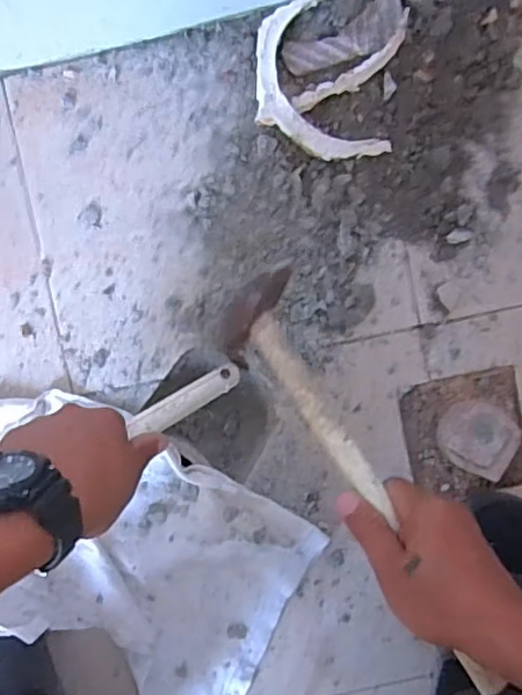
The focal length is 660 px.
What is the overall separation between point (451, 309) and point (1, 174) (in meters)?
0.397

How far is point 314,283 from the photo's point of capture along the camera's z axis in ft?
1.821

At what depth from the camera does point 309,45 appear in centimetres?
55.4

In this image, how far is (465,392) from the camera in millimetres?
563

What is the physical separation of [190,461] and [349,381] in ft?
0.496

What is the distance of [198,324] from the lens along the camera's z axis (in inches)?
21.93

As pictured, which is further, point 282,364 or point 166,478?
point 166,478

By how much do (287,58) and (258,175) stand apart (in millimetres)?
100

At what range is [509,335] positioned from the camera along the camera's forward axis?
0.566m

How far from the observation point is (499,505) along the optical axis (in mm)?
527

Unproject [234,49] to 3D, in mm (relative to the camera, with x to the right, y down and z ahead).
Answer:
(-22, -248, 555)

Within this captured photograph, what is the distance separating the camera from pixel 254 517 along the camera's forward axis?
55.9cm

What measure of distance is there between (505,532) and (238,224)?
0.329m

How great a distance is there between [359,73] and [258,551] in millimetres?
403

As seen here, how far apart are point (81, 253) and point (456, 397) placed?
1.114 feet

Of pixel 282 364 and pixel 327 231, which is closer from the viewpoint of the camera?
pixel 282 364

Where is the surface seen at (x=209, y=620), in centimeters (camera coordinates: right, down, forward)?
(-4.4, 23.4, 55.6)

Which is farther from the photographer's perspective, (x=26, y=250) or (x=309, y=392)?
(x=26, y=250)

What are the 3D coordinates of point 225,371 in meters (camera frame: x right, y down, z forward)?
(-0.030, 0.020, 0.553)

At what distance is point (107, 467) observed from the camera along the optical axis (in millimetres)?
411

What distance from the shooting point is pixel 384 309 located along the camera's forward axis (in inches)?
22.21
